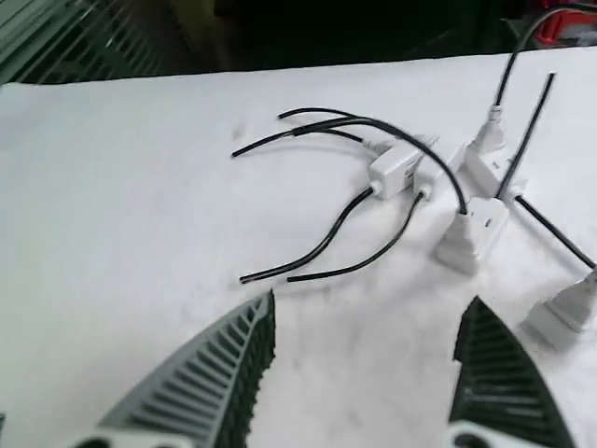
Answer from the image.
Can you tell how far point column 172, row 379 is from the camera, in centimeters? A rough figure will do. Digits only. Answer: 9
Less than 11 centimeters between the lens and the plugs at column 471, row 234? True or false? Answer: false
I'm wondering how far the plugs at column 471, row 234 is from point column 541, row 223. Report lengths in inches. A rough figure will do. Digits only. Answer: 3
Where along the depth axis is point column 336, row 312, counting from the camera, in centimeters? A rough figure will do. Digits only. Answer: 27
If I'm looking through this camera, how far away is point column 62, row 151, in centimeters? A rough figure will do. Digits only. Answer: 43
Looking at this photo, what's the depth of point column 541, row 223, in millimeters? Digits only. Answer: 294
